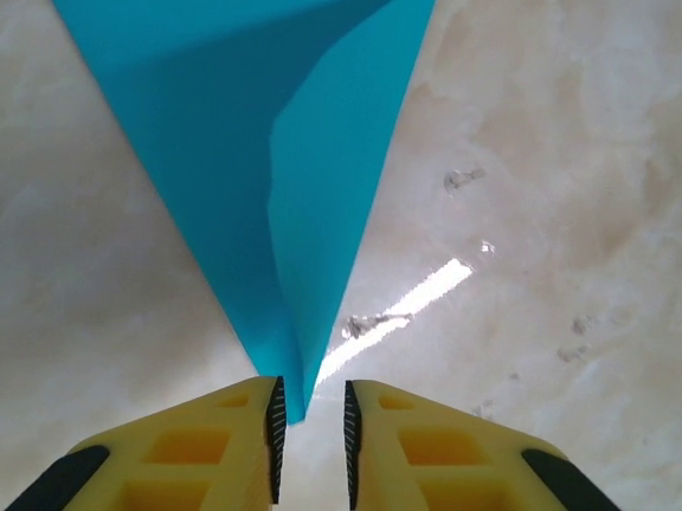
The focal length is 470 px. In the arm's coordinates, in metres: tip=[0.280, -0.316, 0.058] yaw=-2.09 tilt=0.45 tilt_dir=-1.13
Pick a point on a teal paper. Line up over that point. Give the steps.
Teal paper: pixel (252, 64)
Where the gripper would land: (275, 336)
Offset right in the image ≈ -0.006 m
Offset up in the image ≈ 0.076 m
Image right, in the arm's axes = (cos(yaw), sin(yaw)) = (cos(-2.09), sin(-2.09)) = (-0.496, -0.868)
Image up, in the arm's axes = (-sin(yaw), cos(yaw)) = (0.868, -0.496)
Move = offset right * image right + offset up * image up = -0.006 * (-0.496, -0.868) + 0.076 * (0.868, -0.496) = (0.069, -0.032) m
Goal = tip + move = (0.280, -0.316) + (0.069, -0.032) = (0.349, -0.348) m
Length of the move = sqrt(0.069^2 + (-0.032)^2) = 0.076 m
Lined up before the move (within 0.02 m)? 0.076 >= 0.02, so no
